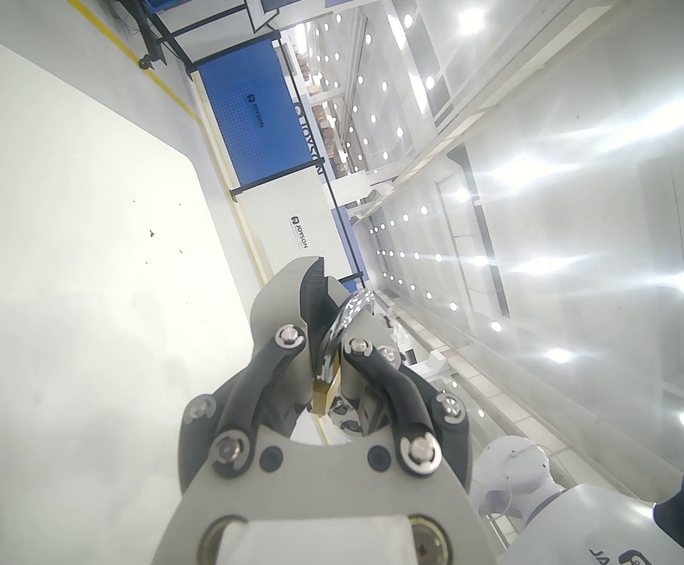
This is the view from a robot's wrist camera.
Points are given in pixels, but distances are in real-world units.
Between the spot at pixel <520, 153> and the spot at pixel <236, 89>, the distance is 4.4 m.
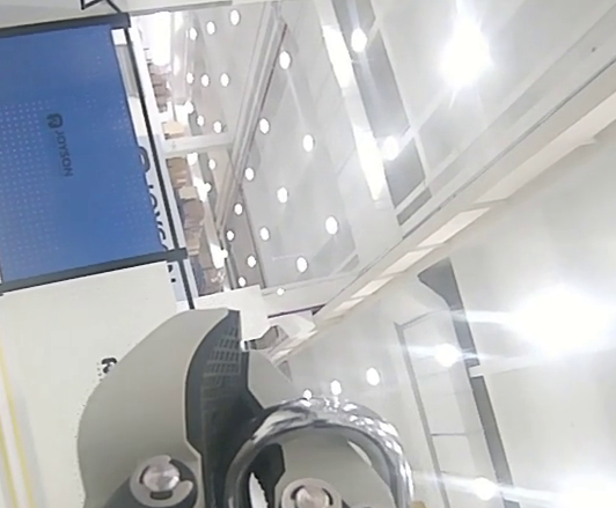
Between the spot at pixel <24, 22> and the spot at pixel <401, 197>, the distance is 4.2 m.
